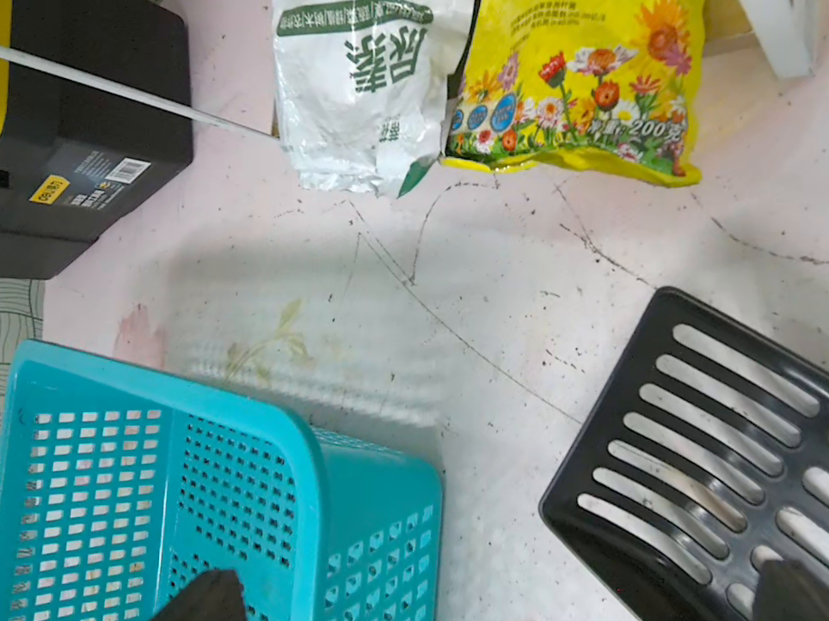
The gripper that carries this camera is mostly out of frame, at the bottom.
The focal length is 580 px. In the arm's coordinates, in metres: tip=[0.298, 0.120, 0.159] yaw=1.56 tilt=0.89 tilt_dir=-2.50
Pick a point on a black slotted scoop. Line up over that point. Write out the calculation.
Black slotted scoop: at (747, 441)
Spot straight below the gripper: (732, 491)
Error right in the image ≈ 0.007 m
Error up in the image ≈ 0.016 m
Image right, in the arm's axes = (cos(yaw), sin(yaw)) = (cos(1.56), sin(1.56)) = (0.011, 1.000)
Image up, in the arm's axes = (-sin(yaw), cos(yaw)) = (-1.000, 0.011)
Move = error right * image right + error up * image up = 0.007 * (0.011, 1.000) + 0.016 * (-1.000, 0.011) = (-0.016, 0.007) m
New position = tip + move = (0.298, 0.120) + (-0.016, 0.007) = (0.282, 0.127) m
Length of the move = sqrt((-0.016)^2 + 0.007^2) = 0.017 m
Already lined up (within 0.02 m)? 0.017 < 0.02, so yes
